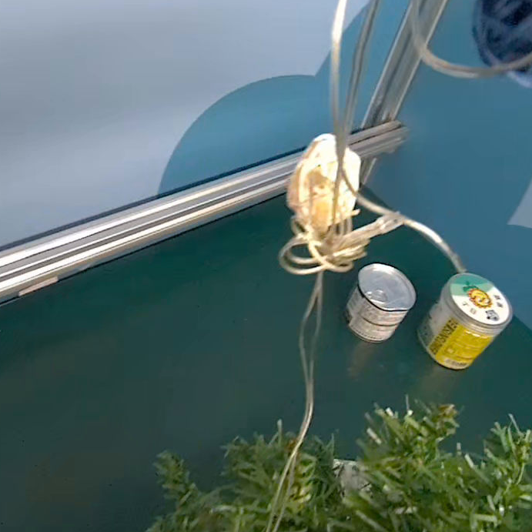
(1) If a bug swapped left and right in a detector, which object would it wrongly call the right one, the yellow can at (470,315) or the silver can at (383,296)?
Solution: the silver can
(2) Suppose the planner mirrors the frame horizontally. Which side, right or left, holds the silver can at (383,296)?
Solution: left
